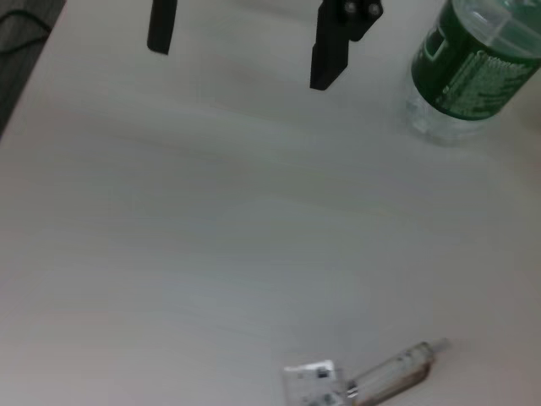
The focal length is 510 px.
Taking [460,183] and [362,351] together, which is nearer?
[362,351]

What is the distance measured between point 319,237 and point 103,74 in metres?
0.157

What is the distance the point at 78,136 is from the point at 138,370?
0.130 meters

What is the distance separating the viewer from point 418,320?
26.7 centimetres

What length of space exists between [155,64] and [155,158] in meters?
0.064

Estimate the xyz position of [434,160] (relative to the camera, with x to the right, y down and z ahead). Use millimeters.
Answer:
(95, -27, 311)

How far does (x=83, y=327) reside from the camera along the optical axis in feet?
0.800

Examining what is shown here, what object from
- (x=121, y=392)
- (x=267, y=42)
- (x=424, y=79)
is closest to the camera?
(x=121, y=392)

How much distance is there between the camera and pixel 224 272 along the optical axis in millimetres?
263

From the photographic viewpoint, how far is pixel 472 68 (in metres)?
0.255

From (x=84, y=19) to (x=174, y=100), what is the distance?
0.256 feet

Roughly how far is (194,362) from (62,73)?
18.1 centimetres

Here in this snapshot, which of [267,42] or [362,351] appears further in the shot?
[267,42]

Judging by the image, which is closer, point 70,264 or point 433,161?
point 70,264

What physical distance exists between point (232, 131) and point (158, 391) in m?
0.145

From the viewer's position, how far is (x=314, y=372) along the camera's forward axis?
248 mm

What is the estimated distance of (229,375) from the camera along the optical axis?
0.244 meters

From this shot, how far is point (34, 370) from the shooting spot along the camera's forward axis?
0.234 metres

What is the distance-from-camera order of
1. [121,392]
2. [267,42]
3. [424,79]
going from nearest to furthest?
1. [121,392]
2. [424,79]
3. [267,42]

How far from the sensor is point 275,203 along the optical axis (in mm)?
284

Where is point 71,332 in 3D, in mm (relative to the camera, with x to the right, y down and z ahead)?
(-96, 60, 242)

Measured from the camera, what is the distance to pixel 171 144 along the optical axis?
289 mm

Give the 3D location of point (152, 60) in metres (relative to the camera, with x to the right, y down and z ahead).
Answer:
(-0.074, -0.087, 0.310)
